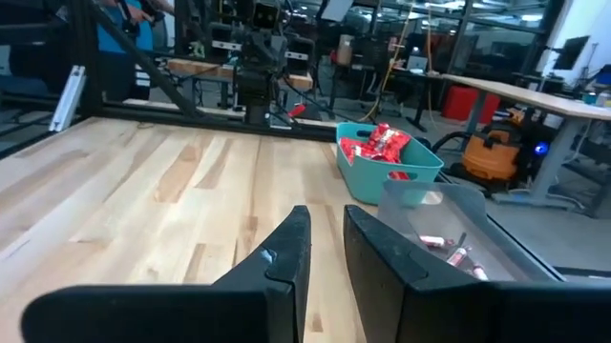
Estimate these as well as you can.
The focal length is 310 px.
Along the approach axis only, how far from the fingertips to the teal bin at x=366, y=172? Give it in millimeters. The teal bin at x=366, y=172 is 337 millimeters ahead.
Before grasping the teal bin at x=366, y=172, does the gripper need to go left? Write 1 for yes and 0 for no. 0
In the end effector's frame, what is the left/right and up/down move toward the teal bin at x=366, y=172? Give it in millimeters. It's 83 millimeters right and 111 millimeters down in the gripper's frame.
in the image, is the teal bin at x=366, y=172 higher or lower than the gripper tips The teal bin at x=366, y=172 is higher in the image.
